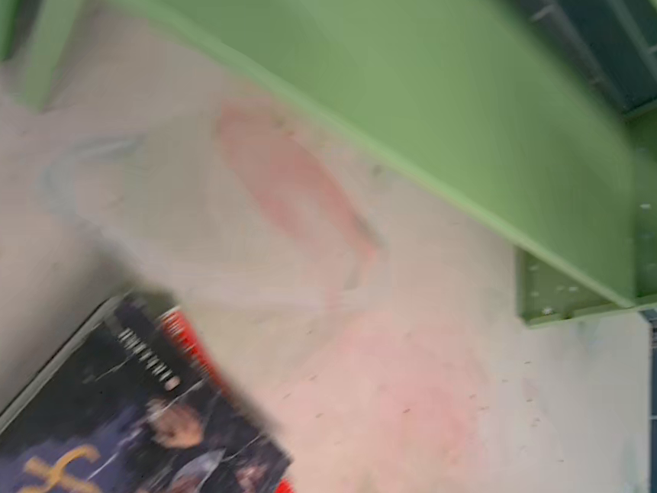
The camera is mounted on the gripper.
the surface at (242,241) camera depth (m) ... 0.378
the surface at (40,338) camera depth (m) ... 0.286
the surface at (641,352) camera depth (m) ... 0.755
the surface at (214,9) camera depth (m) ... 0.254
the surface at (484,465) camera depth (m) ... 0.477
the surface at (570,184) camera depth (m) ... 0.443
